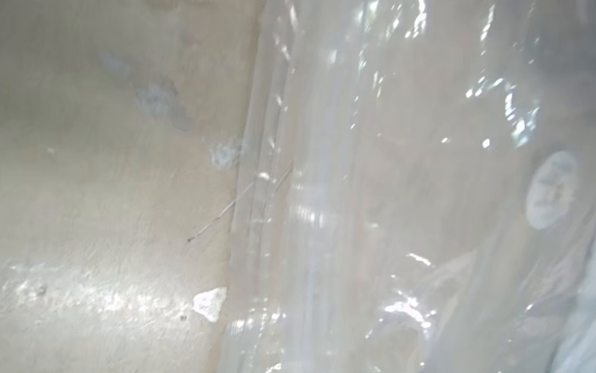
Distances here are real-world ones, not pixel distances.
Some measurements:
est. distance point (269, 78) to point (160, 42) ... 0.05 m
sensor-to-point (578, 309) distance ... 0.36 m
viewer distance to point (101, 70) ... 0.15 m
